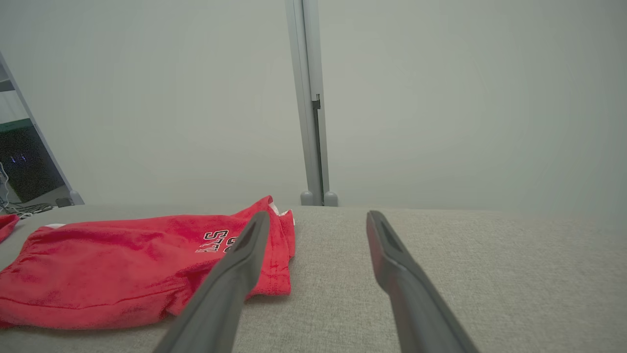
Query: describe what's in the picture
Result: A red piece of clothing lies on a light grey surface in front of pale panels, with two dark gripper fingers reaching in from the bottom.
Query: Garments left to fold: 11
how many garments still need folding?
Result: 11 garments
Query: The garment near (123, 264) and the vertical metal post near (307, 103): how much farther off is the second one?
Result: 397 mm
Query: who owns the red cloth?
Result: Can't tell from a photo.
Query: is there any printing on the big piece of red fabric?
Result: Yes, there is.
